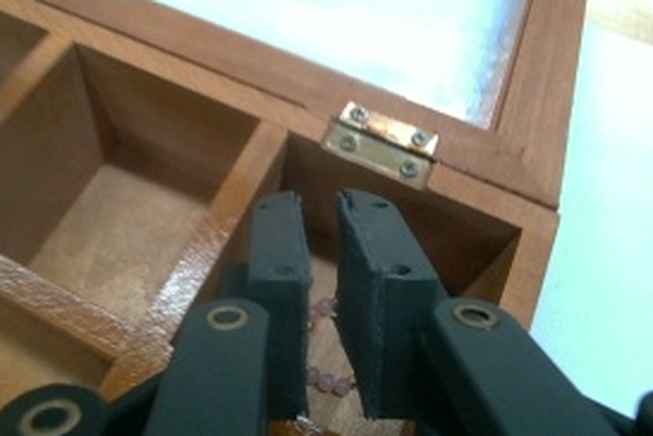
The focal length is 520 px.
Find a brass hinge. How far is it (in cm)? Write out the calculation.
Pixel: (371, 140)
Edge pixels: (332, 125), (432, 163)
Size in pixels = √((432 − 332)² + (163 − 125)²) = 107 px
Real size ≈ 2.6 cm
Distance from the camera = focal length × real size / size in pixels = 520 × 2.6 / 107 = 12.6 cm
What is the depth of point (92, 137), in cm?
16.2
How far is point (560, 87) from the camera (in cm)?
14.3
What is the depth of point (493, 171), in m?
0.122
